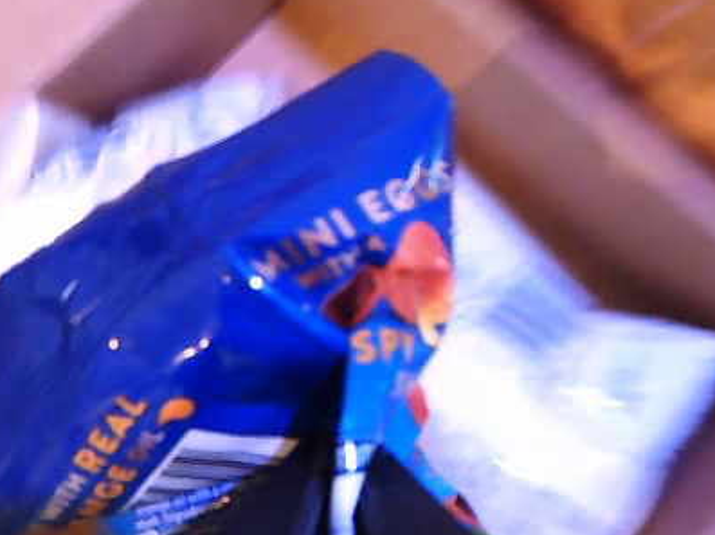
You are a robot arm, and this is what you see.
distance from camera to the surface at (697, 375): 23.5 centimeters
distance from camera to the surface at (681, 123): 25.3 centimeters
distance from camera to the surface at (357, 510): 10.4 centimeters
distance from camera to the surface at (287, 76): 28.6 centimeters
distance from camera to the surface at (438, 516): 9.8 centimeters
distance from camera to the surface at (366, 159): 11.2 centimeters
